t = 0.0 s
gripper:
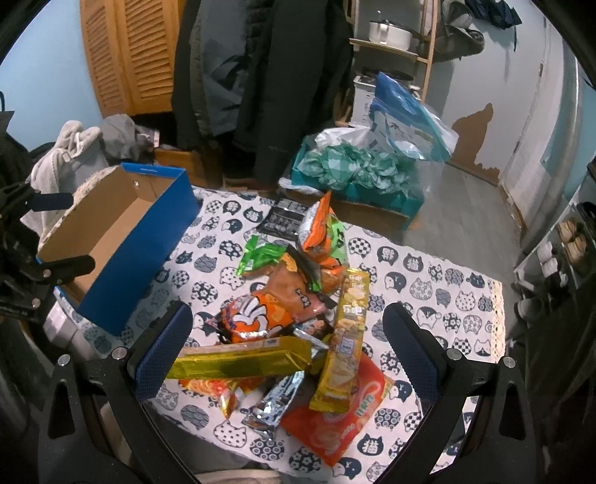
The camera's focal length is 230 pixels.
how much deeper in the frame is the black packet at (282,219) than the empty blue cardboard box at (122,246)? around 12.6 cm
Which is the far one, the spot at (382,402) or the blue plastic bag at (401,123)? the blue plastic bag at (401,123)
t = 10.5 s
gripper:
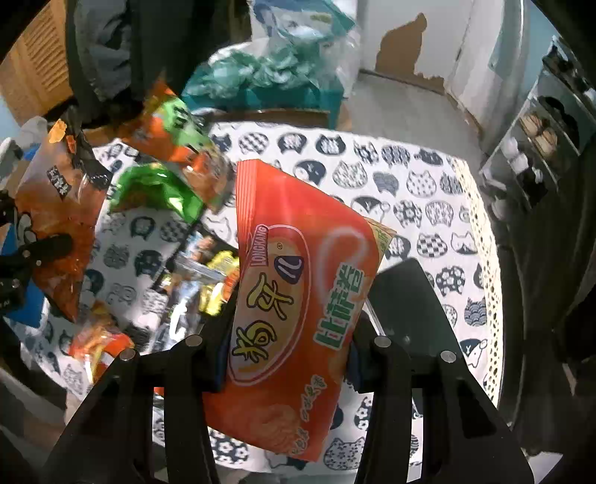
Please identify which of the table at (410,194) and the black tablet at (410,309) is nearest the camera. the black tablet
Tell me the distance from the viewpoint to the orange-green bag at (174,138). around 16.2 cm
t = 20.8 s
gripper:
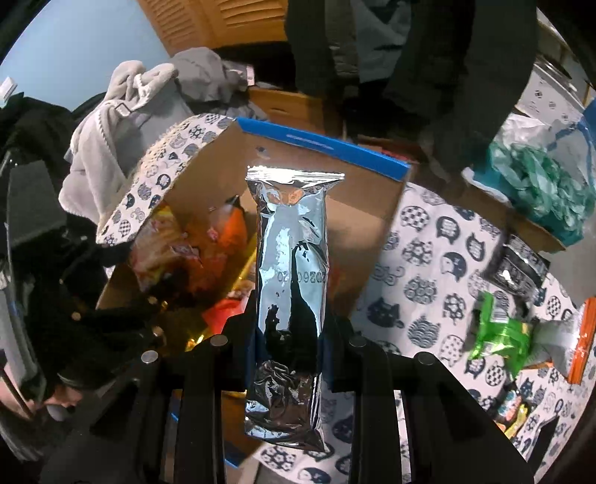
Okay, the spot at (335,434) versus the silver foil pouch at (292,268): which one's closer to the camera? the silver foil pouch at (292,268)
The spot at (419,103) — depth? around 38.2 cm
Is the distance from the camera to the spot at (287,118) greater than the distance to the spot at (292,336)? yes
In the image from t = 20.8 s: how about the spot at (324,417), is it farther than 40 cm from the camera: no
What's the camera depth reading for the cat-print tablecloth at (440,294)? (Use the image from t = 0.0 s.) around 33.2 cm
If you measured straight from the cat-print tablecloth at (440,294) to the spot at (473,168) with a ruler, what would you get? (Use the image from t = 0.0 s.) around 157.1 cm
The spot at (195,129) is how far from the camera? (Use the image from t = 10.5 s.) around 17.3 cm
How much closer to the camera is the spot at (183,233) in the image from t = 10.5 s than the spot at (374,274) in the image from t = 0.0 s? 12.0 cm
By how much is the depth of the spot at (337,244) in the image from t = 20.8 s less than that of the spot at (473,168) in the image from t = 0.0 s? 95.6 cm
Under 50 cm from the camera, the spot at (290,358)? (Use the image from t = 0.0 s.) yes
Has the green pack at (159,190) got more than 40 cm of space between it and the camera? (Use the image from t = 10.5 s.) no
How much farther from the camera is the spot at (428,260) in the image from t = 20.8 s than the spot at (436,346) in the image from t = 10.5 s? 6.1 cm
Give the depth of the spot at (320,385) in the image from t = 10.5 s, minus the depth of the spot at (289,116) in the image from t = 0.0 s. -40.1 cm
